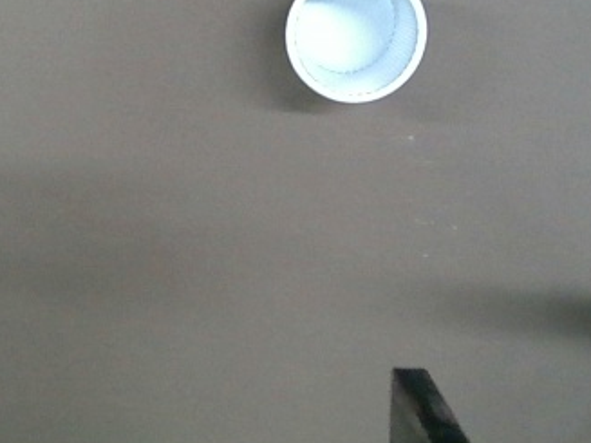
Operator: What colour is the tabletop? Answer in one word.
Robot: Grey
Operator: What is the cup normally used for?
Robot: It is normally used for holding drinks.
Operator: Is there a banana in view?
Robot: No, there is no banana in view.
Operator: From where this photo was taken, how far away is the blue cup at <356, 35>?
Robot: About 0.539 m
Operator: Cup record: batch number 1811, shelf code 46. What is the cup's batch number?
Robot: The cup's batch number is 1811.
